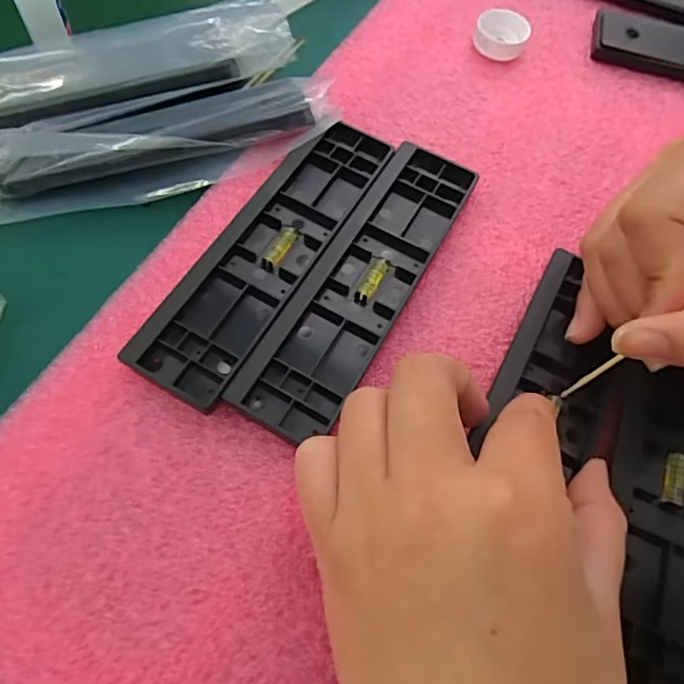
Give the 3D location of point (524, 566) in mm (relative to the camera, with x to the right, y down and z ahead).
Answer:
(42, 51, 128)

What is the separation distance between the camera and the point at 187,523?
191 mm

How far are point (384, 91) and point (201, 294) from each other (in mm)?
164

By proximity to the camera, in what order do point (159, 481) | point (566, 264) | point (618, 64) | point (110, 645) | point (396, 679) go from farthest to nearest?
point (618, 64)
point (566, 264)
point (159, 481)
point (110, 645)
point (396, 679)

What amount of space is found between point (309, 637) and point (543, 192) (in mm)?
228

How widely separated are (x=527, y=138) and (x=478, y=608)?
0.249 m

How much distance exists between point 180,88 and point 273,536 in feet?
0.752

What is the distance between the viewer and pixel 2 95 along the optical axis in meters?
0.274

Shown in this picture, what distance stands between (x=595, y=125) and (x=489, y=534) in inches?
10.28

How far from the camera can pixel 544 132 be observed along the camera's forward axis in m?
0.298

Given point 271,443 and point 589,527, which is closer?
point 589,527

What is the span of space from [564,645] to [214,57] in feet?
0.983

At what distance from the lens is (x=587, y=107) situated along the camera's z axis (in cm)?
31.1

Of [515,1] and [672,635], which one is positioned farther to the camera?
[515,1]

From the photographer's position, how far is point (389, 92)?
30.0 cm

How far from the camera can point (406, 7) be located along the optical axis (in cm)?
33.3

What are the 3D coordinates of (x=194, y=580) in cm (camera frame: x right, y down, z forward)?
(-5.0, 8.0, 18.4)

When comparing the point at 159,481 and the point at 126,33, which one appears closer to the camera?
the point at 159,481

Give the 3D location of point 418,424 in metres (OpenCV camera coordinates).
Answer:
(0.022, 0.023, 0.156)

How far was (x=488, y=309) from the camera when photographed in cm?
24.5

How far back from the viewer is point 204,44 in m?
0.290

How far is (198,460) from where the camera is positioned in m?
0.201

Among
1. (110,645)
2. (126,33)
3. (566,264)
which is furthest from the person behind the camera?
(126,33)
